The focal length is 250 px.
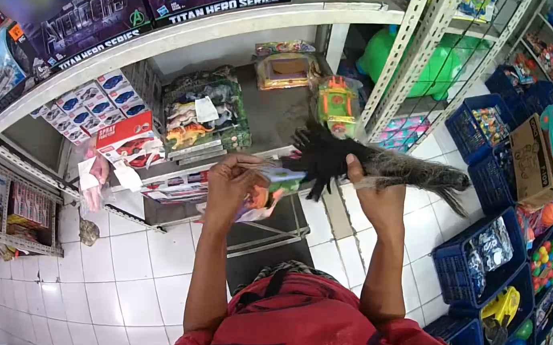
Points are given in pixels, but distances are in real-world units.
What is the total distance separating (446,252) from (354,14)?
58.21 inches

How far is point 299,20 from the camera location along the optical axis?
1.032 ft

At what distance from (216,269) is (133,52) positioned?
0.342m

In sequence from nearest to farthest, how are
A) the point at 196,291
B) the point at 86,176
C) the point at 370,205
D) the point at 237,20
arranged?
1. the point at 370,205
2. the point at 237,20
3. the point at 196,291
4. the point at 86,176

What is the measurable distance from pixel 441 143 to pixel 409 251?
2.998 feet

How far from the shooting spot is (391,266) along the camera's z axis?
28.1cm

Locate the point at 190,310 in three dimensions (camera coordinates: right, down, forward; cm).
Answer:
(-13.4, 21.8, 32.6)

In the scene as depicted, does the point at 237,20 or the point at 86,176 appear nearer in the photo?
the point at 237,20

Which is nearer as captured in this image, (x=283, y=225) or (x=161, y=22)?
(x=161, y=22)

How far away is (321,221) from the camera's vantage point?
4.371ft

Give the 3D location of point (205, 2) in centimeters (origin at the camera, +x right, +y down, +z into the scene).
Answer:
(-9.8, -23.1, 26.8)

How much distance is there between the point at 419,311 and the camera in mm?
1157

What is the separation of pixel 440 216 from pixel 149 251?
192.2 centimetres

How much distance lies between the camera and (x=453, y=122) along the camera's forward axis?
1.620 metres

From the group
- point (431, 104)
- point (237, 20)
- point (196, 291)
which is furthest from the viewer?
point (431, 104)

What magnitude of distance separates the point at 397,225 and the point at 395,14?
348 mm

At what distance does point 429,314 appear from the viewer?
112.9cm

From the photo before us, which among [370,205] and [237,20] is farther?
[237,20]

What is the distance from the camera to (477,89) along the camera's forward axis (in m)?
1.637

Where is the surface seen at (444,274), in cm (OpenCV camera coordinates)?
(105.9, 65.9, 119.6)

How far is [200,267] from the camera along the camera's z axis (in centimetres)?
32.6

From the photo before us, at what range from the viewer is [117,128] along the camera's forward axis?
22.09 inches

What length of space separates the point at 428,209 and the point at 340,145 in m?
1.532
